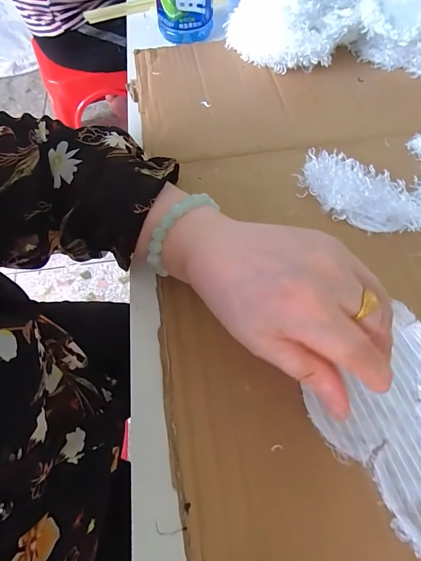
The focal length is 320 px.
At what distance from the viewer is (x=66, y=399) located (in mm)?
296

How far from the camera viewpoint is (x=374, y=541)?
0.719 feet

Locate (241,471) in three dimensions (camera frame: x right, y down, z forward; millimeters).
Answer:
(18, 112, 229)

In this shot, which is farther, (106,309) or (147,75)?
(106,309)

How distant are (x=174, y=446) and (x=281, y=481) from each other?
6.9 cm

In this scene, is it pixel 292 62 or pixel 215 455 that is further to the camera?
pixel 292 62

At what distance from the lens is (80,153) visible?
23.0 centimetres

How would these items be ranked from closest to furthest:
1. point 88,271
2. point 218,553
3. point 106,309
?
point 218,553, point 106,309, point 88,271

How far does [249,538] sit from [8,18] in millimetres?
2558

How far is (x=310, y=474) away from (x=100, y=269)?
1.00 metres

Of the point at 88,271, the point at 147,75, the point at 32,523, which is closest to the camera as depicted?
the point at 32,523

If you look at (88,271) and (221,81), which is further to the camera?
(88,271)

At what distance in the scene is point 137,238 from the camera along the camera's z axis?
0.23 meters

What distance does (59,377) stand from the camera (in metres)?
0.30

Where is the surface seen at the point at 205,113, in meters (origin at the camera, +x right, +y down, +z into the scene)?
(-0.007, -0.190, 0.323)

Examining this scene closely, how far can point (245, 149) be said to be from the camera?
12.12 inches

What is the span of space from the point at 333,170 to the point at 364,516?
9.43 inches

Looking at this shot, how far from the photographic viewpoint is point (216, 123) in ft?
1.04

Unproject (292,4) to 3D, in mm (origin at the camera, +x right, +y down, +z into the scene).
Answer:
(85, -286, 279)

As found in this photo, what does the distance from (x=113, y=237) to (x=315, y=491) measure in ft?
0.67

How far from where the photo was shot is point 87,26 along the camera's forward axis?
2.230 feet

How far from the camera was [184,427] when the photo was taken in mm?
235

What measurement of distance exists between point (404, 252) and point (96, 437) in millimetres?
308
